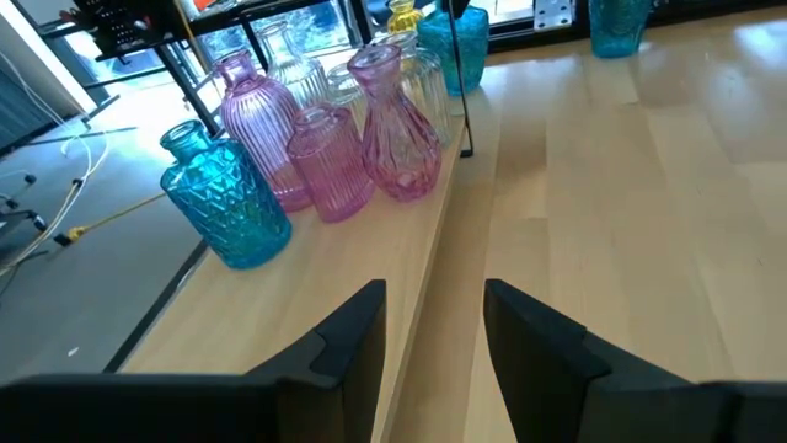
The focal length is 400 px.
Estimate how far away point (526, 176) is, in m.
0.373
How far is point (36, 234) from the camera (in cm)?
246.7
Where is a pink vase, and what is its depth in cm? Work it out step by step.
Position in the image: (324, 148)
Opposite edges: (311, 107), (347, 217)
Apparent span = √((347 - 311)² + (217 - 107)²) = 116 px
Real span ≈ 9.3 cm
Depth = focal length · real span / apparent span = 400 · 9.3 / 116 = 32.1 cm
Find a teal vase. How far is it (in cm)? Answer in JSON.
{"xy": [474, 23], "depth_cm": 46.2}
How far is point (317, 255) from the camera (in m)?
0.302
